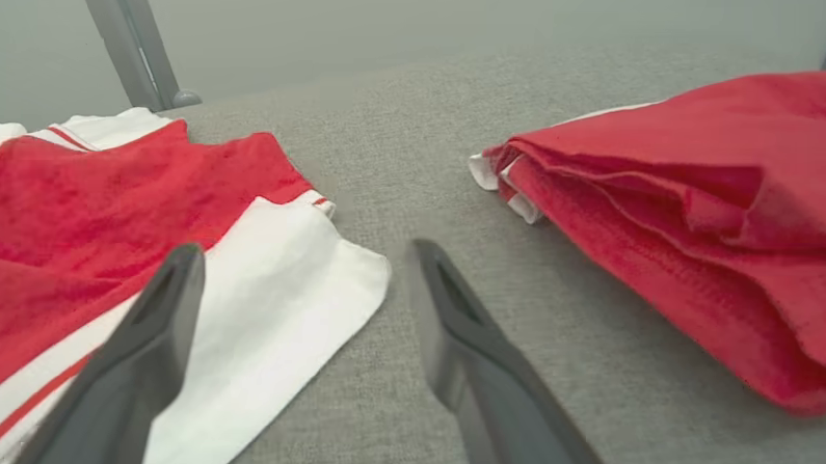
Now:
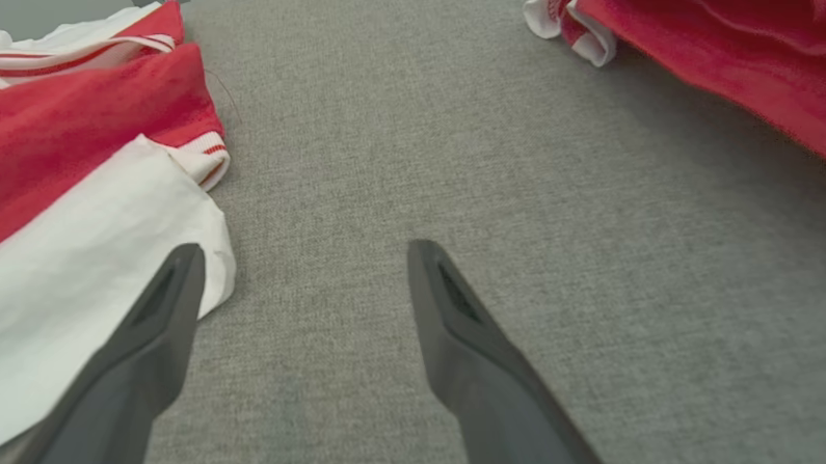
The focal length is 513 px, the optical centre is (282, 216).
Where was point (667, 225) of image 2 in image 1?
[579, 386]
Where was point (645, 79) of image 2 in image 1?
[569, 238]
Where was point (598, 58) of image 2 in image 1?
[529, 216]
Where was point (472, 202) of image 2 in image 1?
[414, 351]
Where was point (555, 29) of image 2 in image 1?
[494, 184]
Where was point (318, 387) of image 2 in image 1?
out of view
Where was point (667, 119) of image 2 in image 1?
[585, 280]
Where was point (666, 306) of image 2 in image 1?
out of view
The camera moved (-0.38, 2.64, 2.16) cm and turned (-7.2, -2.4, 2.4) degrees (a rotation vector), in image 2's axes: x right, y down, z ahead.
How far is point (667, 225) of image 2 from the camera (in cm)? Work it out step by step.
Same point in image 1: (579, 386)
Lens distortion: small
Corrected for the turn = (579, 386) rotated by (7.2, 2.4, -2.4) degrees = (604, 308)
Shift in y = 308 − 225 = 83 px
Pixels from centre = 308 − 216 = 92 px
Depth = (focal length × move down − pixels from centre × move ahead) ÷ shift = (513 × 2.64 − 92 × 2.16) ÷ 83 = (1354.32 − 198.72) ÷ 83 = 1155.6 ÷ 83 = 13.9 cm
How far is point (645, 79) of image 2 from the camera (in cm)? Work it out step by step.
Same point in image 1: (569, 238)
Lens distortion: small
Corrected for the turn = (569, 238) rotated by (7.2, 2.4, -2.4) degrees = (598, 160)
Shift in y = 160 − 79 = 81 px
Pixels from centre = 160 − 216 = -56 px
Depth = (focal length × move down − pixels from centre × move ahead) ÷ shift = (513 × 2.64 − (-56) × 2.16) ÷ 81 = (1354.32 − (-120.96)) ÷ 81 = 1475.28 ÷ 81 = 18.2 cm
